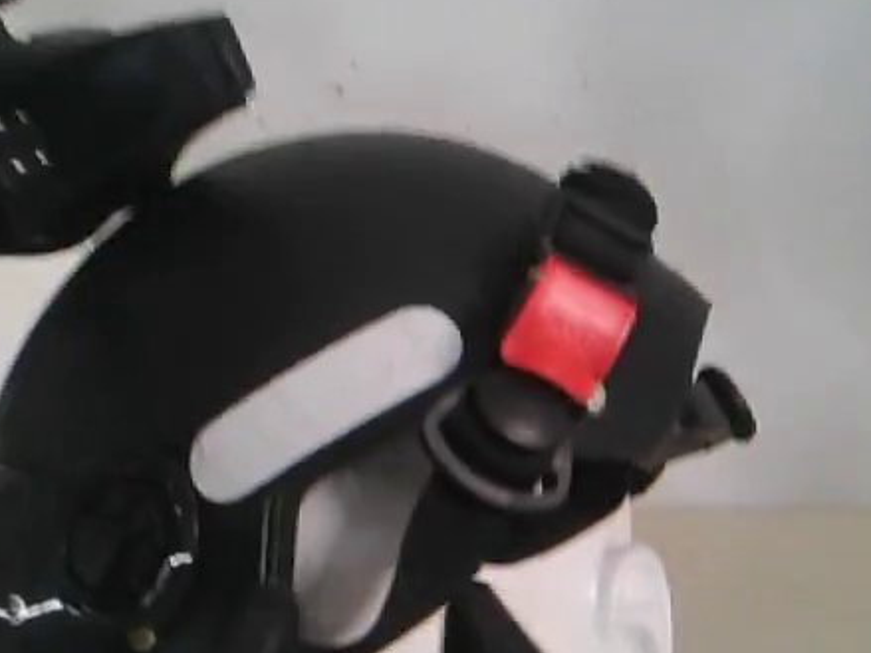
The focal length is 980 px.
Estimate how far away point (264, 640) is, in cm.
9.9
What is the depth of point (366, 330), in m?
0.206
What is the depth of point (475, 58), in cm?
67.0
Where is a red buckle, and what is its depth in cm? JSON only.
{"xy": [568, 336], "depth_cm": 19.9}
